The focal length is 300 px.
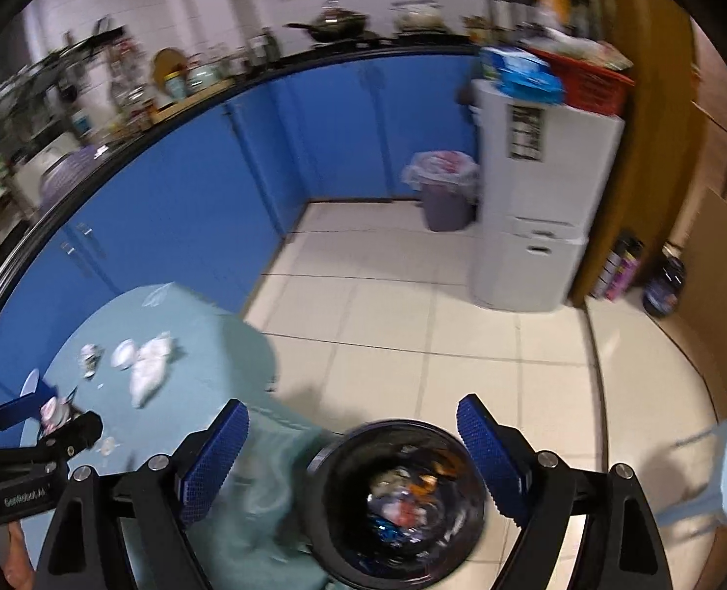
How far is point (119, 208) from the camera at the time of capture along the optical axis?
55.8 centimetres

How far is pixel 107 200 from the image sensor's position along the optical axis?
0.514 m

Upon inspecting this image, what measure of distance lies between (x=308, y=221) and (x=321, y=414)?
1.023 meters

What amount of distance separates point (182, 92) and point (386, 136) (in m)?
1.082

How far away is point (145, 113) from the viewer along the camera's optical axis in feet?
2.983

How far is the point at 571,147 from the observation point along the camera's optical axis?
19.90 inches

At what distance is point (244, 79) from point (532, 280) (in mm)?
1671

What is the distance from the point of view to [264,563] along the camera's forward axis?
6.81 inches

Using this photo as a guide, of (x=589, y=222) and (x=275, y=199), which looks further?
(x=275, y=199)

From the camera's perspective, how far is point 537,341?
0.869 m

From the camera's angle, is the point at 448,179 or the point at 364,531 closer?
the point at 364,531

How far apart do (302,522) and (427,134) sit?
138.2cm

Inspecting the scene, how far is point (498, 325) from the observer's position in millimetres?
938

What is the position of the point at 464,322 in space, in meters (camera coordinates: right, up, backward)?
(0.340, -0.088, -0.971)

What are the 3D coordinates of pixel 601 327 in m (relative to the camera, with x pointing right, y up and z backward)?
(0.832, -0.092, -0.806)

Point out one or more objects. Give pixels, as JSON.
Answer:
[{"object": "trash bin", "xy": [397, 504]}]

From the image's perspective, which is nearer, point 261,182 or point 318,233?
point 261,182

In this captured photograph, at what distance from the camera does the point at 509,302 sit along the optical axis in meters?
0.944
